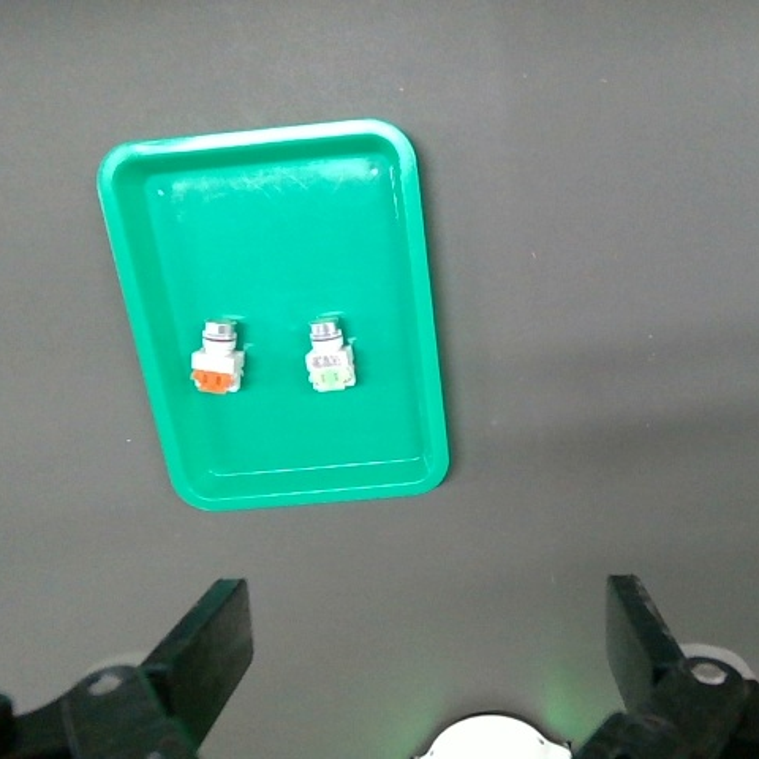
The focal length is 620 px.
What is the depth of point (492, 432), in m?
0.591
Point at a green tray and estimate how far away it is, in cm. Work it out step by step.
Location: (272, 230)
Endpoints: (252, 131), (293, 503)
Apparent size = √((293 − 252)² + (503 − 131)²) = 374 px
Real size ≈ 33.2 cm
Distance = focal length × real size ÷ apparent size = 620 × 33.2 ÷ 374 = 55.0 cm
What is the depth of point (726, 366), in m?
0.572
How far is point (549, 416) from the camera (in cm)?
58.6
